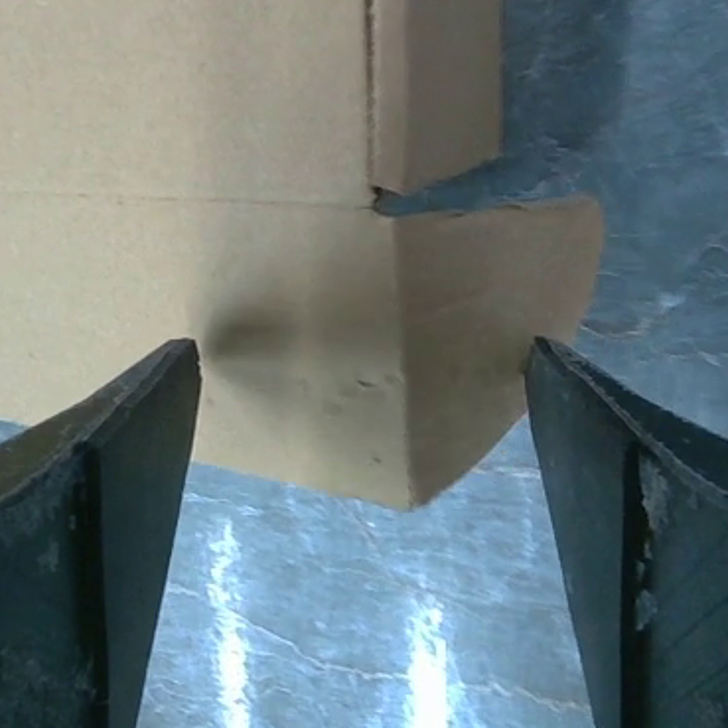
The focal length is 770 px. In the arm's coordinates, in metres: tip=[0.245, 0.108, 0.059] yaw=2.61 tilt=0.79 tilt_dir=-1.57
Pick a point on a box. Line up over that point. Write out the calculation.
Box: at (101, 62)
Going straight down, the gripper lands at: (359, 356)
Gap right in the image ≈ -0.046 m
Gap up in the image ≈ 0.055 m
Image right, in the arm's axes = (cos(yaw), sin(yaw)) = (cos(2.61), sin(2.61)) = (-0.862, 0.507)
Image up, in the arm's axes = (-sin(yaw), cos(yaw)) = (-0.507, -0.862)
Move = gap right · image right + gap up · image up = -0.046 · (-0.862, 0.507) + 0.055 · (-0.507, -0.862) = (0.012, -0.071) m
Goal = tip + move = (0.245, 0.108) + (0.012, -0.071) = (0.257, 0.037) m
Distance to move = √(0.012² + (-0.071)²) = 0.072 m
Lined up before moving (within 0.02 m)? 0.072 ≥ 0.02, so no
